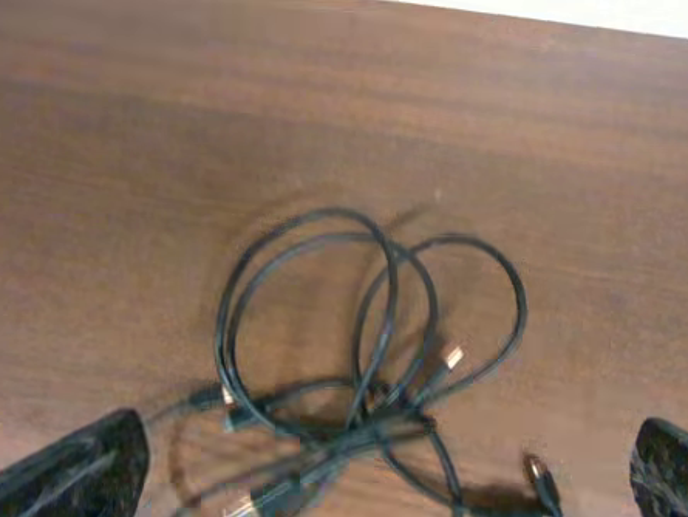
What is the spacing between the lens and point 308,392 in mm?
352

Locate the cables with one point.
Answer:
(376,434)

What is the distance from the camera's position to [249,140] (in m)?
0.434

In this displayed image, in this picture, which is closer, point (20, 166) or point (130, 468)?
point (130, 468)

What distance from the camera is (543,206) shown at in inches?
15.00

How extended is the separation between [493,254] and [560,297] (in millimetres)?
58

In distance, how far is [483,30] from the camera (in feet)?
1.474

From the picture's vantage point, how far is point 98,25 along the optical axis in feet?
1.644

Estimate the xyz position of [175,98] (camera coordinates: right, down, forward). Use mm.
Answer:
(-147, -141, 459)

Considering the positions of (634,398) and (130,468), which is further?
(634,398)

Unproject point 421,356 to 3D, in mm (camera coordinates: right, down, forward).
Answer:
(55, 69, 349)

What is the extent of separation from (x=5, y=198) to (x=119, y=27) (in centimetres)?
19.1

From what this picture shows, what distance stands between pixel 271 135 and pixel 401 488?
294mm

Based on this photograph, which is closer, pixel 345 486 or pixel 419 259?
pixel 345 486

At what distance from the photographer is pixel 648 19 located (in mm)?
418

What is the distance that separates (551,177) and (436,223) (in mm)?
102

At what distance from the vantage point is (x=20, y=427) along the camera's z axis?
0.368m

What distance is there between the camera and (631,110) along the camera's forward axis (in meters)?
0.402
